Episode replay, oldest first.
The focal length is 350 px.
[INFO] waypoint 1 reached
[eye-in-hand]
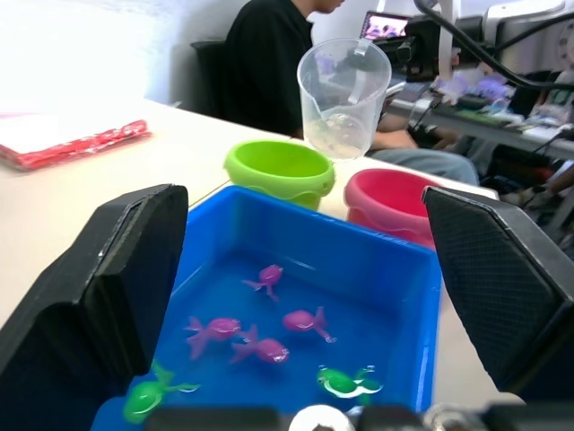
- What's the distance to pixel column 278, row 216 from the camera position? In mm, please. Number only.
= 301
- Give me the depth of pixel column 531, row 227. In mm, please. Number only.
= 67
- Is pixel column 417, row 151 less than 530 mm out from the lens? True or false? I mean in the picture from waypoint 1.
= False
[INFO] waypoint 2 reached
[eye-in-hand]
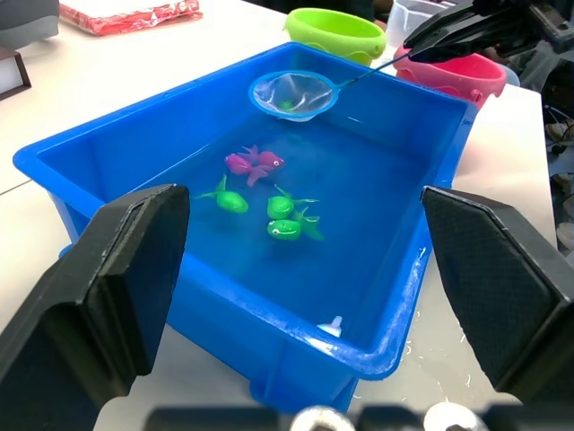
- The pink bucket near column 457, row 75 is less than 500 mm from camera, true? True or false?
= True
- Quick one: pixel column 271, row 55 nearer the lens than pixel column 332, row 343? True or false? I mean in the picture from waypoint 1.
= False
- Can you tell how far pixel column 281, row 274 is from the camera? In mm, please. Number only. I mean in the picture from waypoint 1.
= 311
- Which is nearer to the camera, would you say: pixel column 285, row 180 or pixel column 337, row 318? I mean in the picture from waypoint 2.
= pixel column 337, row 318
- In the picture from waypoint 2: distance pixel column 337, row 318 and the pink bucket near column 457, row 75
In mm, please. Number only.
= 214
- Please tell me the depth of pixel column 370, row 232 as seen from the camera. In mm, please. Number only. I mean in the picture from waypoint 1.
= 276
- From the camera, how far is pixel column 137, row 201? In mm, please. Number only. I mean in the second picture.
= 73
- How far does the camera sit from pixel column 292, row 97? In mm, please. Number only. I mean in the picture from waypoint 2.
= 311
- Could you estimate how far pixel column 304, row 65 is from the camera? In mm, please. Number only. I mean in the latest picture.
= 342
